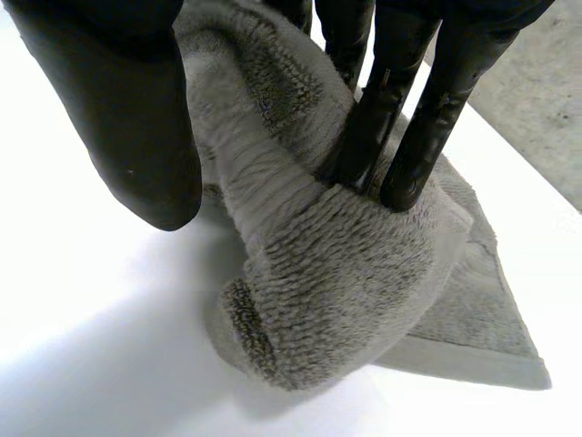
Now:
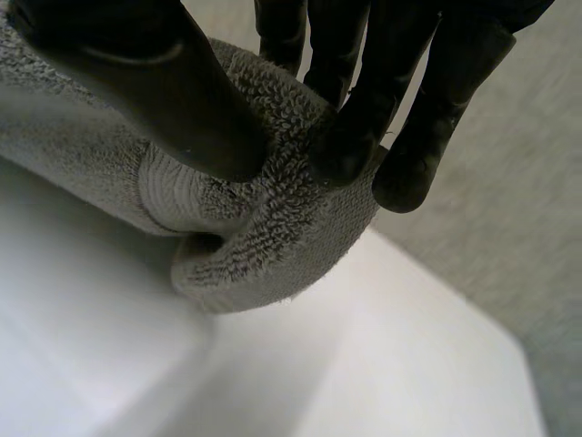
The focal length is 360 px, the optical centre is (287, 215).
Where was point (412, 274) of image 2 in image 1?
out of view
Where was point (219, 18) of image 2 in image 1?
out of view
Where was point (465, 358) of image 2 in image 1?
out of view
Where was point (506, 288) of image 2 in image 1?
out of view
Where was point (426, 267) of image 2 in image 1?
out of view
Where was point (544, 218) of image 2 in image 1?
out of view
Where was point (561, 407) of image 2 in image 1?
out of view
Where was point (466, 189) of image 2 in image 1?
out of view
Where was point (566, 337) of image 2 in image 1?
out of view
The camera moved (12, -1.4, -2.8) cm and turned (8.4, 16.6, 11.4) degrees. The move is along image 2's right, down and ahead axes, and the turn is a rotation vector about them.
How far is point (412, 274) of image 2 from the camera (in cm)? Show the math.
In image 1: out of view, so can't triangulate
Depth by eye ≈ 60.7 cm
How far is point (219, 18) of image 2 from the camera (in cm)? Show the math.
In image 1: out of view, so can't triangulate
Depth by eye ≈ 69.7 cm
